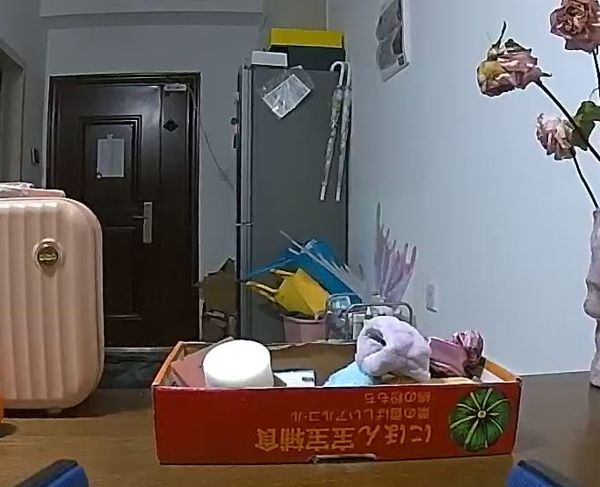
Depth of the red cardboard box at (304, 426) from the viewer, in metres?
0.55
camera to the mauve cloth at (458, 351) distance pls
(in metres)
0.65
Find the depth of the white roll at (238, 367). (in metres)
0.55
